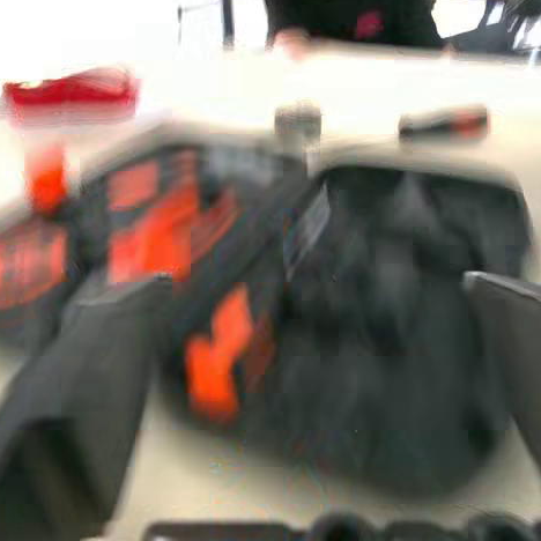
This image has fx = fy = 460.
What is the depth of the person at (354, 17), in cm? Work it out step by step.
Real span ≈ 33.2 cm
Edges: (267, 17), (432, 17)
Span in pixels = 432 − 267 = 165 px
Distance from the camera = focal length × real span / span in pixels = 460 × 33.2 / 165 = 92.6 cm
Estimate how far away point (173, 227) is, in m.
0.281
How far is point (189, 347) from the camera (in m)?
0.198
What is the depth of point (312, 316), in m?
0.218
